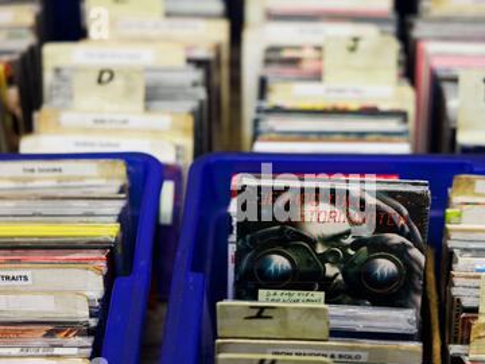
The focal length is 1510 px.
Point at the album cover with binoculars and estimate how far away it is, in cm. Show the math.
Location: (329, 240)
Endpoints: (232, 235), (425, 244)
Size in pixels = √((425 - 232)² + (244 - 235)²) = 193 px
True size ≈ 12.6 cm
Distance = focal length · true size / size in pixels = 1510 · 12.6 / 193 = 98.6 cm
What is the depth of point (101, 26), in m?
1.300
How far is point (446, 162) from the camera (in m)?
1.085
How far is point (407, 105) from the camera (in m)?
1.197
